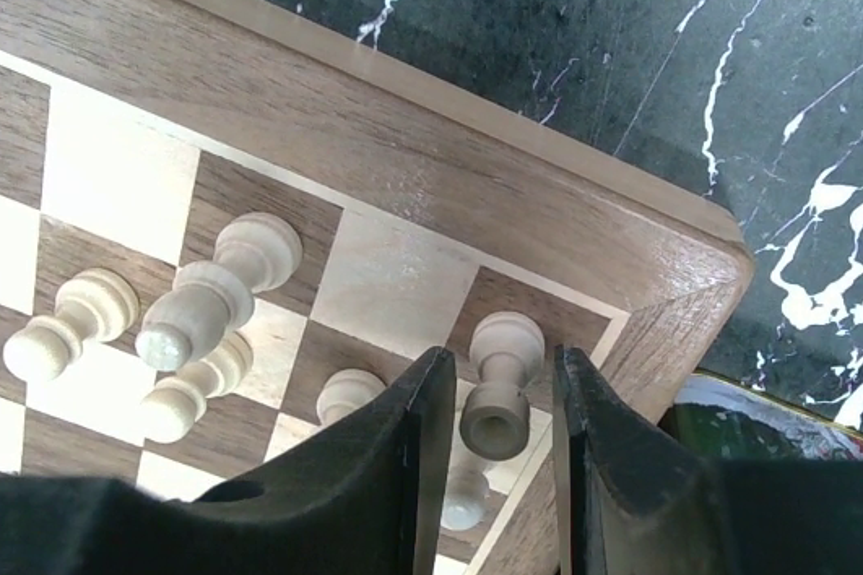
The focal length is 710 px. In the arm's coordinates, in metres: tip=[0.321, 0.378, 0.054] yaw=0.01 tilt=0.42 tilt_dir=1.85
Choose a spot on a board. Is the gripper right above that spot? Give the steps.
Board: at (77, 117)
Going straight down, the gripper lands at: (498, 361)
Gap right in the picture ≈ -0.086 m
Gap up in the picture ≈ 0.048 m
Picture right, in the arm's axes = (cos(yaw), sin(yaw)) = (cos(0.01), sin(0.01)) = (1.000, 0.010)
Picture up, in the arm's axes = (-sin(yaw), cos(yaw)) = (-0.010, 1.000)
Move = gap right × picture right + gap up × picture up = -0.086 × (1.000, 0.010) + 0.048 × (-0.010, 1.000) = (-0.086, 0.047) m
New position = tip + move = (0.321, 0.378) + (-0.086, 0.047) = (0.235, 0.425) m
Distance to move = √((-0.086)² + 0.047²) = 0.098 m
Lined up (within 0.02 m)? 0.098 ≥ 0.02, so no
